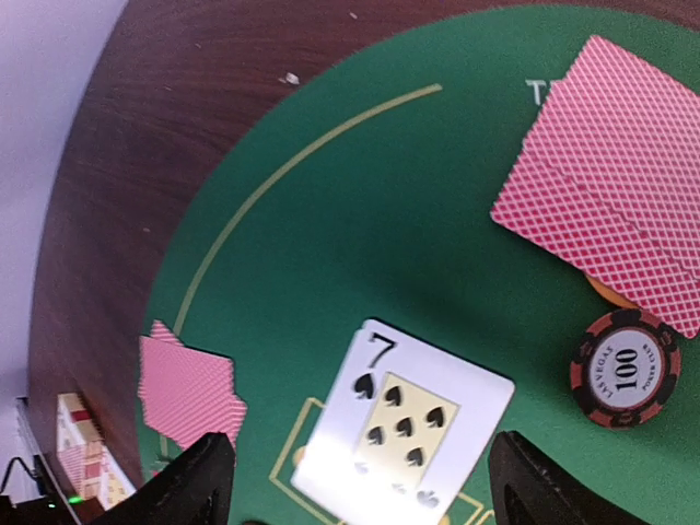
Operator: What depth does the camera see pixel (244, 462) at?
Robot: 17.1 cm
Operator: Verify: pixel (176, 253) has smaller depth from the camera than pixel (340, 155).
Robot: nope
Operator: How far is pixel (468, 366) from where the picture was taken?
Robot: 12.8 cm
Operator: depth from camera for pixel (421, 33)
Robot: 14.8 cm
